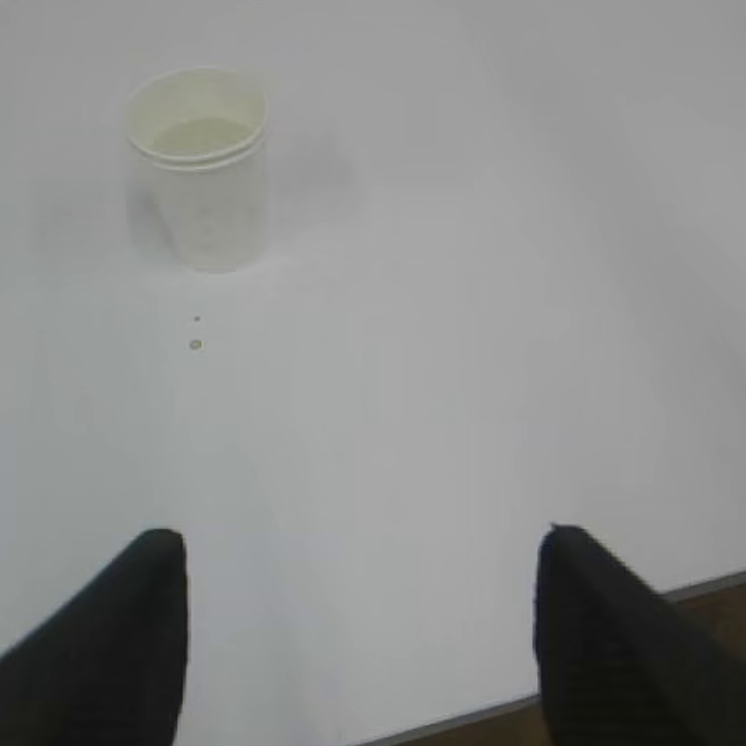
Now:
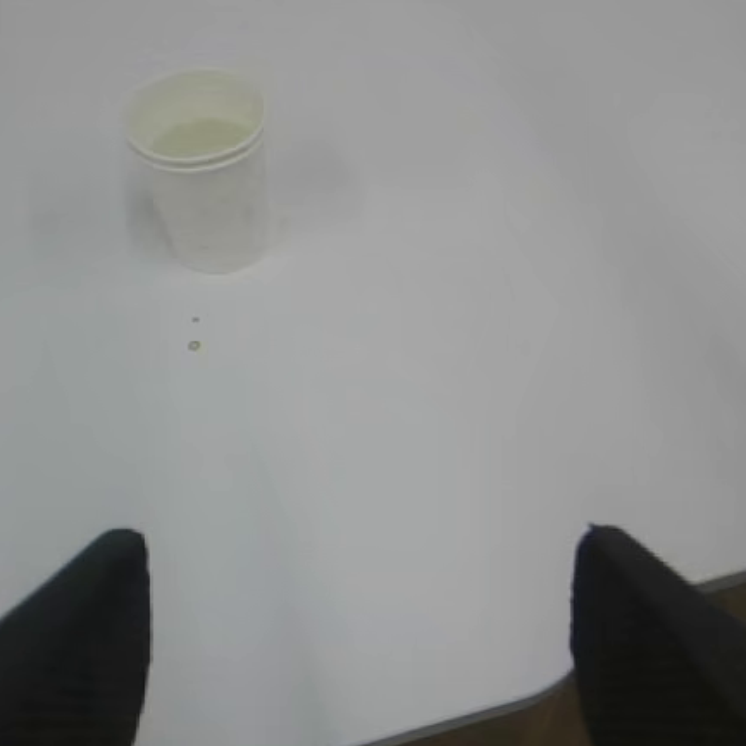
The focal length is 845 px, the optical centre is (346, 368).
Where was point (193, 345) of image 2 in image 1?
[195, 344]
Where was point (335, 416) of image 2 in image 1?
[335, 415]
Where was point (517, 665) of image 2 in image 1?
[516, 666]
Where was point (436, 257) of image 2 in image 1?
[437, 257]
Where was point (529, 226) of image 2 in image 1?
[531, 226]
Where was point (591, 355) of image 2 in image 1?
[592, 356]
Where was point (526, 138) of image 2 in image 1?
[528, 138]
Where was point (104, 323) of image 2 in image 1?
[105, 321]
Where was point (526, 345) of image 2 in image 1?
[526, 345]
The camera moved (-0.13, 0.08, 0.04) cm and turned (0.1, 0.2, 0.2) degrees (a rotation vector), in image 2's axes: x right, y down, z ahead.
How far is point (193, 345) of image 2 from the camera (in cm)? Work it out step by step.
Match in image 1: (195, 344)
Lens distortion: small
Corrected for the turn = (195, 344) rotated by (-0.1, -0.2, -0.2) degrees = (192, 346)
Shift in x = 192 - 193 = -1 px, too small to triangulate
Depth: about 44.5 cm
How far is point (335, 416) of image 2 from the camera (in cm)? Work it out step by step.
Match in image 1: (335, 415)
Lens distortion: small
Corrected for the turn = (335, 415) rotated by (-0.1, -0.2, -0.2) degrees = (332, 417)
Shift in x = 332 - 335 = -3 px, too small to triangulate
Depth: about 41.4 cm
